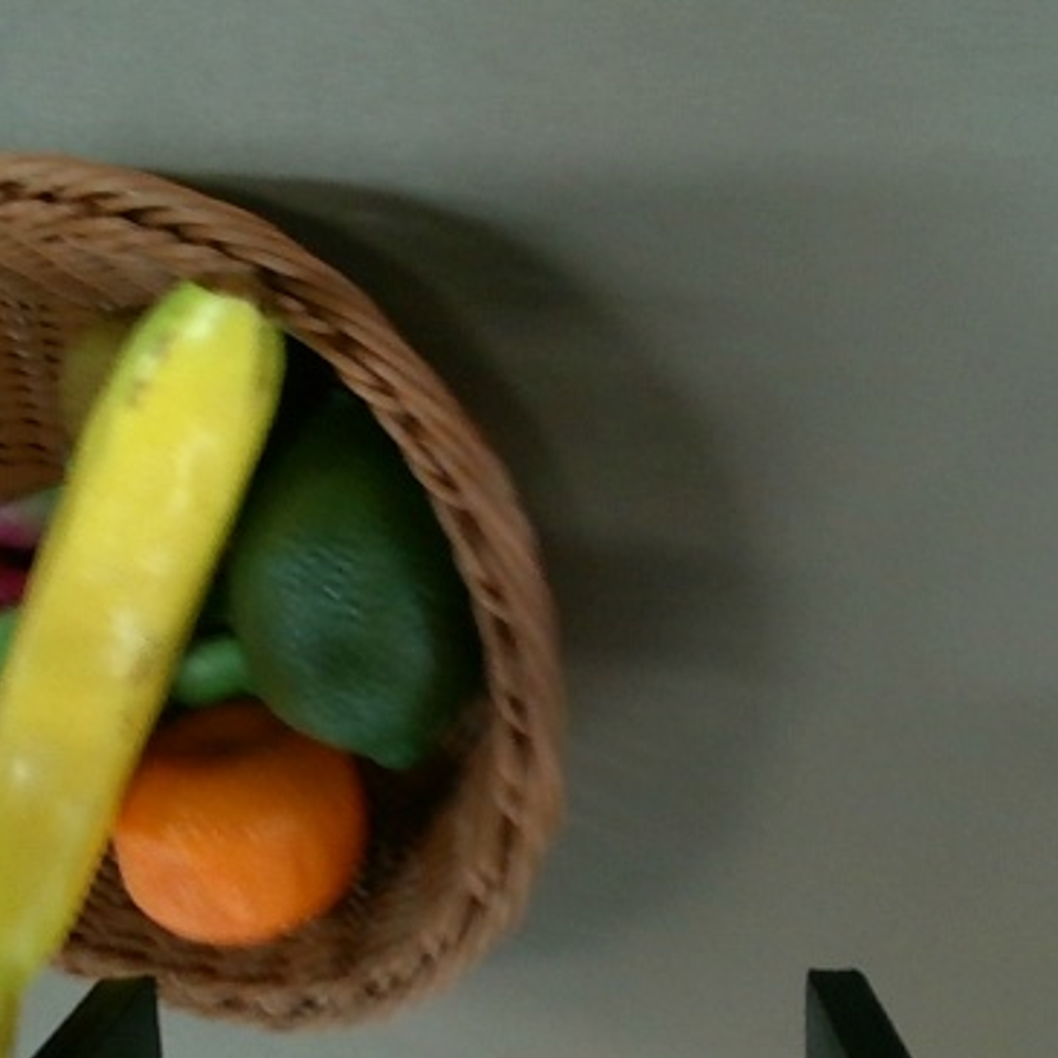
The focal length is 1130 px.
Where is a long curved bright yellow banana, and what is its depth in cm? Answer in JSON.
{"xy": [181, 421], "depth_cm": 23.3}
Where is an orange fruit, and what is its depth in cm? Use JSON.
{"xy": [244, 821], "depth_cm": 29.7}
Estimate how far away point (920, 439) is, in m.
0.273
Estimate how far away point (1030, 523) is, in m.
0.271
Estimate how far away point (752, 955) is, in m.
0.340
